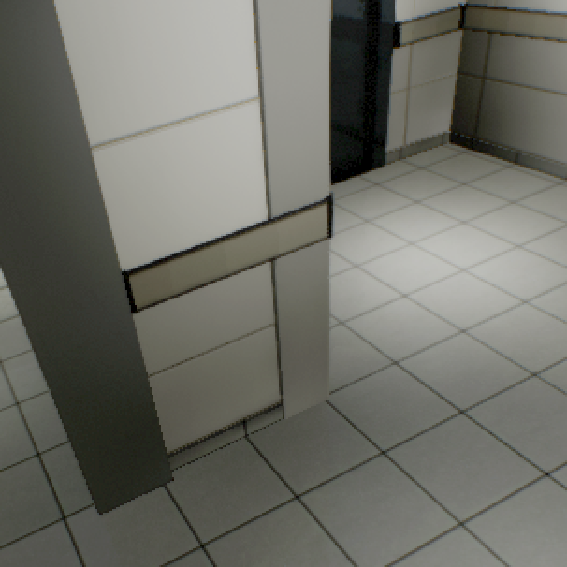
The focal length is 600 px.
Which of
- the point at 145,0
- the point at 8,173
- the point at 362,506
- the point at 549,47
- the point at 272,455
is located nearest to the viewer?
the point at 8,173

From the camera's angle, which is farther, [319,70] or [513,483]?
[513,483]

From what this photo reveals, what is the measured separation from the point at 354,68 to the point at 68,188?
4043 millimetres

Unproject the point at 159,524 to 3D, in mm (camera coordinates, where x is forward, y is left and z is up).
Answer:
(2576, 571, -1118)

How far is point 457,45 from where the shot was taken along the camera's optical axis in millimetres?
5929

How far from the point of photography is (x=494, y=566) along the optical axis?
7.82 ft

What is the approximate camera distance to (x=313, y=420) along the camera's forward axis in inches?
124

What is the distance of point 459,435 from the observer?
9.88ft

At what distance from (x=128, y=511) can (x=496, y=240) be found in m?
3.29

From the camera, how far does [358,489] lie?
8.97ft

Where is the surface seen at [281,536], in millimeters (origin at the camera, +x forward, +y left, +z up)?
(2515, 10, -1118)

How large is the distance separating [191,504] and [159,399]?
1.74ft

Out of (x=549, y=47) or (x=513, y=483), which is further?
(x=549, y=47)

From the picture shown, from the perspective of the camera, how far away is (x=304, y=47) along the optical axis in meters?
2.34

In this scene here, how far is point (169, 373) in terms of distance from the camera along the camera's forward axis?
8.59ft

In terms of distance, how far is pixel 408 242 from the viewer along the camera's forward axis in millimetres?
4723

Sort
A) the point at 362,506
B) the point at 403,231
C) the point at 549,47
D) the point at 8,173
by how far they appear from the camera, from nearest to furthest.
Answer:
1. the point at 8,173
2. the point at 362,506
3. the point at 403,231
4. the point at 549,47

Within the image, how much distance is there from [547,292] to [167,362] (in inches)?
102

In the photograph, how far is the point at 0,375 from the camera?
3.60m

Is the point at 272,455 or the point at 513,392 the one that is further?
the point at 513,392

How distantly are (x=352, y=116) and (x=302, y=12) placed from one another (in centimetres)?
353

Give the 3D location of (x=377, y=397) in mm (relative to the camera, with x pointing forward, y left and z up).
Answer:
(3272, -489, -636)

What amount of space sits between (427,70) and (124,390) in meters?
4.50
